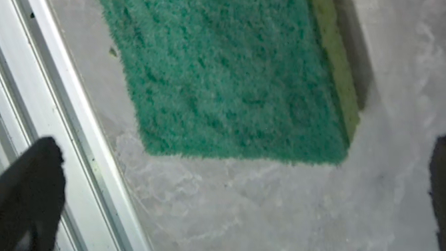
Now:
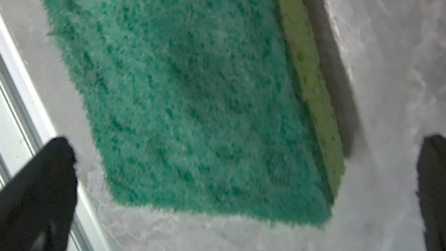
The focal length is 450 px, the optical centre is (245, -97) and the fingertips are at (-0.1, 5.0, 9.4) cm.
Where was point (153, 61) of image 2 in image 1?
[188, 13]
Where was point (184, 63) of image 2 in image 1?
[216, 13]
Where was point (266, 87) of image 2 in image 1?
[290, 34]
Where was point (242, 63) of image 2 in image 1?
[268, 12]
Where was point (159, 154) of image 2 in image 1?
[189, 103]
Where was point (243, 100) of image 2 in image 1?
[268, 47]
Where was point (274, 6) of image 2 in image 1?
out of view
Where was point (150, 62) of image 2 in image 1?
[185, 14]
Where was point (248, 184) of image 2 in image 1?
[271, 127]
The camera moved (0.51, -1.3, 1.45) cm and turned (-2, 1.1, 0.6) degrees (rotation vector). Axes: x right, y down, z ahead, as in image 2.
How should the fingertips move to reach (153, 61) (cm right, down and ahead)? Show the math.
Match in image 1: (188, 13)
Lens distortion: small
With the camera's turn undone = (188, 13) rotated by (2, -1.1, -0.6) degrees = (181, -3)
Disparity in y = -3 − 61 = -64 px
Pixels from centre = -3 − (-97) = 94 px
Depth = (focal length × move down − pixels from centre × move ahead) ÷ disparity = (450 × (-1.3) − 94 × 1.45) ÷ (-64) = (-585 − 136.3) ÷ (-64) = -721.3 ÷ (-64) = 11.3 cm
Right of the camera ≈ -2.3 cm
Down from the camera ≈ 3.7 cm
Offset = (right, down, depth) − fingertips = (-2.3, 3.7, 11.3) − (-0.1, 5.0, 9.4) = (-2.2, -1.3, 1.9) cm
Between the fingers? no
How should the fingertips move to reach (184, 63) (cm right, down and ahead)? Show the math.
Match in image 1: (216, 13)
Lens distortion: small
With the camera's turn undone = (216, 13) rotated by (2, -1.1, -0.6) degrees = (209, -3)
Disparity in y = -3 − 63 = -66 px
Pixels from centre = -3 − (-97) = 94 px
Depth = (focal length × move down − pixels from centre × move ahead) ÷ disparity = (450 × (-1.3) − 94 × 1.45) ÷ (-66) = (-585 − 136.3) ÷ (-66) = -721.3 ÷ (-66) = 10.9 cm
Right of the camera ≈ -1.5 cm
Down from the camera ≈ 3.6 cm
Offset = (right, down, depth) − fingertips = (-1.5, 3.6, 10.9) − (-0.1, 5.0, 9.4) = (-1.4, -1.4, 1.5) cm
Between the fingers? no
